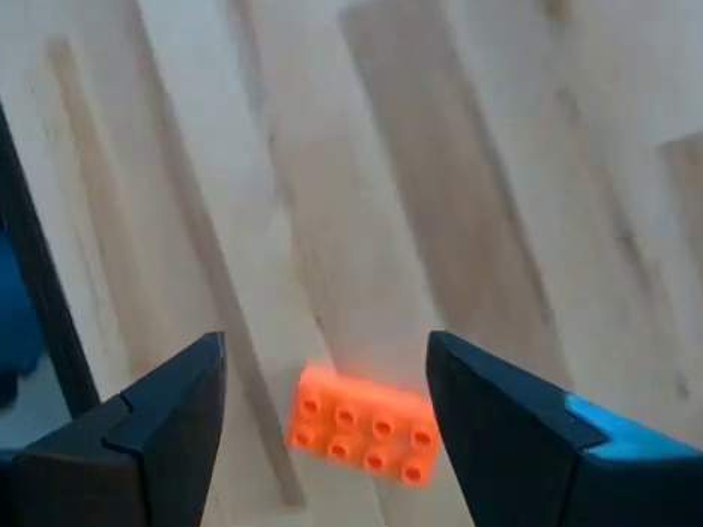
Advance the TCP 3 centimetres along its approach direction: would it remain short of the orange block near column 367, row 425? Yes.
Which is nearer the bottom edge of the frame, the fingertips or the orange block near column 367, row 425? The orange block near column 367, row 425.
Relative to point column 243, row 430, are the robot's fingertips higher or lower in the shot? Higher.
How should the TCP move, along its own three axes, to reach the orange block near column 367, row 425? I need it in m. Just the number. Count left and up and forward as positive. (-0.023, -0.080, 0.074)
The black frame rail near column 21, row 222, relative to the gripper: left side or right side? left
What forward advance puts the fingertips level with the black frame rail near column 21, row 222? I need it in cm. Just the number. 16.4
